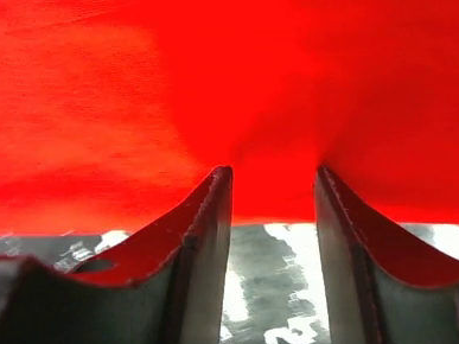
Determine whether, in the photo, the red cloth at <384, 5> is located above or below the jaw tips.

above

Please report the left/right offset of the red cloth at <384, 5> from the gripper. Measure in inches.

1.1 in right

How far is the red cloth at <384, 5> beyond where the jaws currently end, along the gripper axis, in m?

0.012 m

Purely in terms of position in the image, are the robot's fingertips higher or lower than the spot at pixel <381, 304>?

higher

